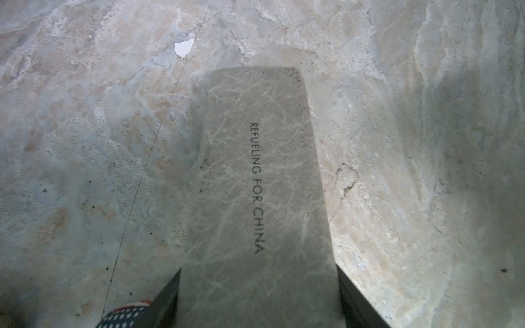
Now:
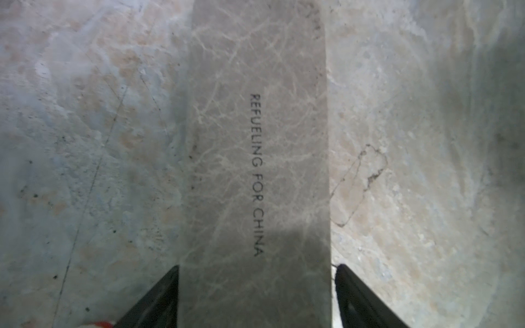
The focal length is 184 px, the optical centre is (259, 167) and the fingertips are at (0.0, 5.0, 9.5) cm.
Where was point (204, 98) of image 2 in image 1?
[215, 127]
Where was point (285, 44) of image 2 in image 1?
[275, 92]
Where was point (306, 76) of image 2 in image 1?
[293, 109]
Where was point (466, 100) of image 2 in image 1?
[419, 127]
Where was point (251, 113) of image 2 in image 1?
[251, 135]
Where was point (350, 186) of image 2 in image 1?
[330, 196]
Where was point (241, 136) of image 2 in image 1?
[242, 151]
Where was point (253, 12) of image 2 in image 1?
[252, 76]
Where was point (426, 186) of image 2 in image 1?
[390, 194]
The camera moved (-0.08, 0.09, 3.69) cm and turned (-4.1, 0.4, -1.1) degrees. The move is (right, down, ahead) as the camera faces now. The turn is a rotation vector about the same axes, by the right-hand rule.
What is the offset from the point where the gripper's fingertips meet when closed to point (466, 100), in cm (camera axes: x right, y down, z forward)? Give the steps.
Match in image 1: (419, 127)
Lens distortion: small
With the camera's turn undone = (419, 127) rotated by (4.1, -0.4, 1.1) degrees = (420, 116)
Disparity in x = 420 - 466 = -46 px
Pixels from centre = 420 - 259 = 161 px
Depth = (focal length × move right - pixels from centre × move ahead) / disparity = (184 × (-0.08) - 161 × 3.69) / (-46) = (-14.72 - 594.09) / (-46) = -608.81 / (-46) = 13.2 cm
Right of the camera ≈ 15.0 cm
Down from the camera ≈ -4.6 cm
Offset = (right, down, depth) - fingertips = (15.0, -4.6, 13.2) - (0.0, 5.0, 9.5) = (15.0, -9.6, 3.7) cm
Between the fingers? no
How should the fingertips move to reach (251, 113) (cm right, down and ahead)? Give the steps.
Match in image 1: (251, 135)
Lens distortion: small
With the camera's turn undone = (251, 135) rotated by (4.1, -0.4, 1.1) degrees = (250, 121)
Disparity in y = 121 - 113 = 8 px, too small to triangulate
Estimated depth ≈ 9.1 cm
Right of the camera ≈ -0.4 cm
Down from the camera ≈ -2.5 cm
Offset = (right, down, depth) - fingertips = (-0.4, -2.5, 9.1) - (0.0, 5.0, 9.5) = (-0.4, -7.5, -0.4) cm
Between the fingers? no
